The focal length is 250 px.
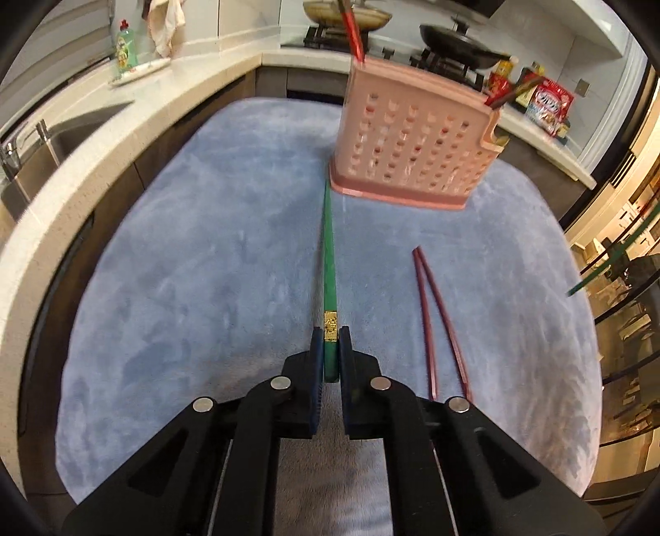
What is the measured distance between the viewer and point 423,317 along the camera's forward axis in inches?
8.27

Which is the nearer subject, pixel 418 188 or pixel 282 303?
pixel 282 303

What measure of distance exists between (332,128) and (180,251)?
293 mm

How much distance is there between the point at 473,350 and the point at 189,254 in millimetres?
278

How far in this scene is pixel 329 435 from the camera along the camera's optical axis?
0.15 meters

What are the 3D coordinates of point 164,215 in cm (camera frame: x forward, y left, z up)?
(22.6, 17.7, 5.6)

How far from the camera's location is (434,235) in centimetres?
26.7

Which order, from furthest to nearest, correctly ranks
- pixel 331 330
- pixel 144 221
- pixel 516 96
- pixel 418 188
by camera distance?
pixel 418 188 → pixel 144 221 → pixel 516 96 → pixel 331 330

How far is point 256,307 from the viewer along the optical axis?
0.19m

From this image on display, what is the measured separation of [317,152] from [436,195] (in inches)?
6.45

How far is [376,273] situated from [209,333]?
0.499 ft

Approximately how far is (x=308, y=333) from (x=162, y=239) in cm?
17.0

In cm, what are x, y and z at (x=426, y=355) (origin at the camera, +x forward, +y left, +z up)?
(19.3, -8.1, -7.3)

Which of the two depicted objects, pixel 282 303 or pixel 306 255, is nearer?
pixel 282 303

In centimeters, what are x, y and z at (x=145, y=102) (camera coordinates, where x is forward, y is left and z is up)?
(27.7, 31.8, 28.4)

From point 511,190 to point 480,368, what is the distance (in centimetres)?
36.8

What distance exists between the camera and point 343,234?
24.6 cm

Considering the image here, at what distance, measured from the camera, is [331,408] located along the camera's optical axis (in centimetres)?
16.2

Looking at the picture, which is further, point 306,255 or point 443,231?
point 443,231

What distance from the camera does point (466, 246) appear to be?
0.881ft

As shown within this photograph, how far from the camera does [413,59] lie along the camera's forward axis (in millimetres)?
573

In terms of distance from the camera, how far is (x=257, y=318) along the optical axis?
0.19 m

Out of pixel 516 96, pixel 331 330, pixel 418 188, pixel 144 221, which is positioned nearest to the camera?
pixel 331 330
